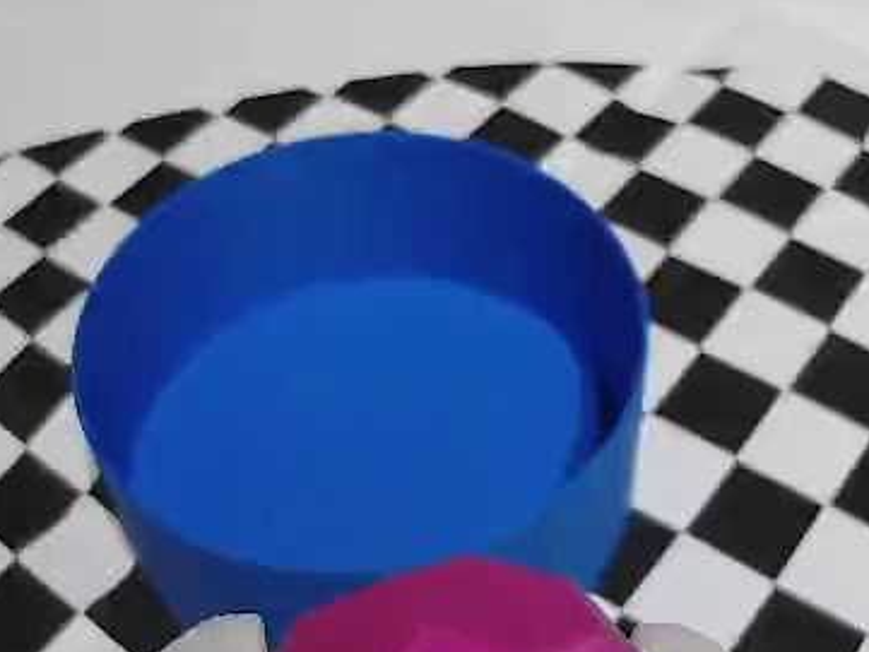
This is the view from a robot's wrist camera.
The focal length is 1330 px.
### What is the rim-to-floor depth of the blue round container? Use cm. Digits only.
4.0

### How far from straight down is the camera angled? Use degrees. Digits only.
42

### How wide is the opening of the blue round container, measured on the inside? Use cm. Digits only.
9.9

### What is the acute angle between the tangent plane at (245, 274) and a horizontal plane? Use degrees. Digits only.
88

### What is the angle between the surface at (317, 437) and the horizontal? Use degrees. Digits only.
1

